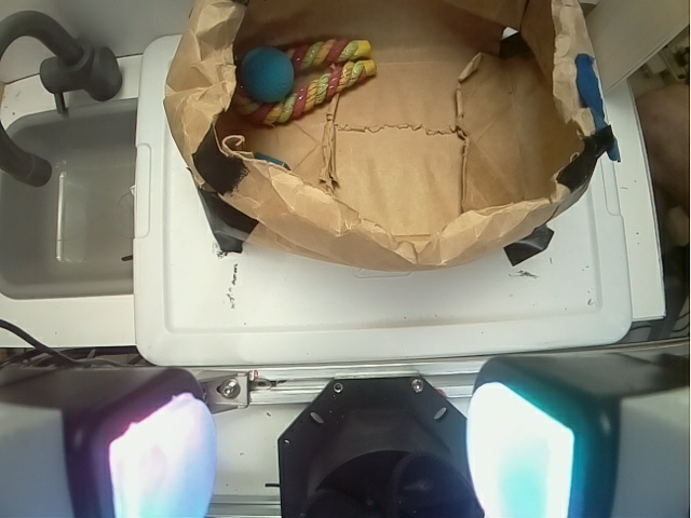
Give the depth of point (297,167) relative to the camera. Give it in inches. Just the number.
12
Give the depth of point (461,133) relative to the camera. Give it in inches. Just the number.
12
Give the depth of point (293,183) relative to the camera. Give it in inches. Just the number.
7
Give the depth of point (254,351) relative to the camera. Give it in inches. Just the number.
12
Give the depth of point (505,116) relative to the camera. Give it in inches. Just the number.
12
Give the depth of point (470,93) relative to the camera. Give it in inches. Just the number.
12
